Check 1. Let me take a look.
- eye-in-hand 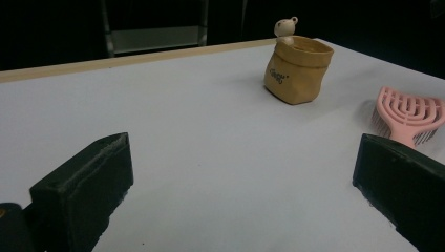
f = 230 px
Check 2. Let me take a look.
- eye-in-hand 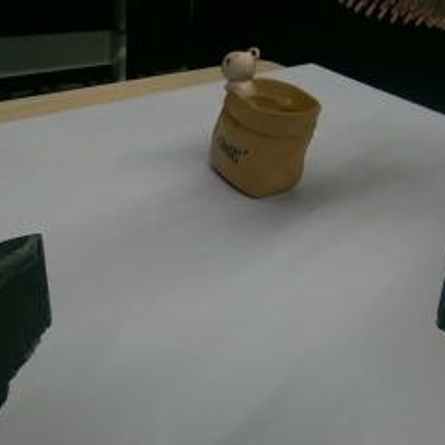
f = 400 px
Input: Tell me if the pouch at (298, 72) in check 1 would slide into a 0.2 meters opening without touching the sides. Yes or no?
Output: Yes
